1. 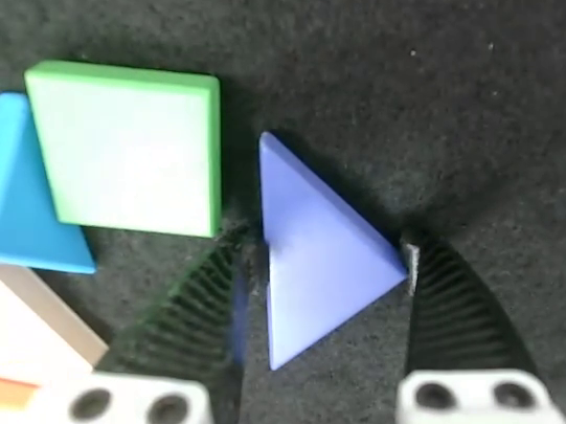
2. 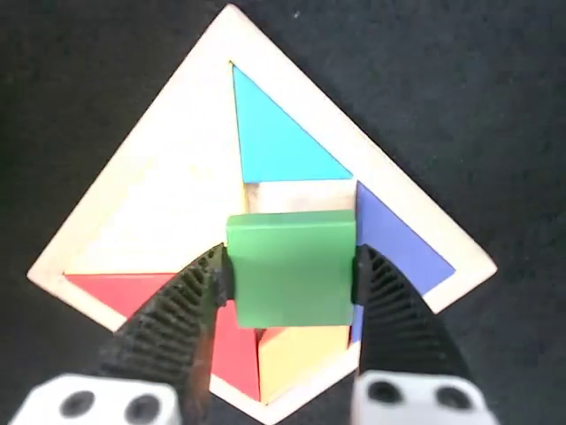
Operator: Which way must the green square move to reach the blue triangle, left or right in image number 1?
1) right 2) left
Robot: 1
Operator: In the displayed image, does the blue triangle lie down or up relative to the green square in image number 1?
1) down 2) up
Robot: 1
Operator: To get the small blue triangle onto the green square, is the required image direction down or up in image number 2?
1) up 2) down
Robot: 2
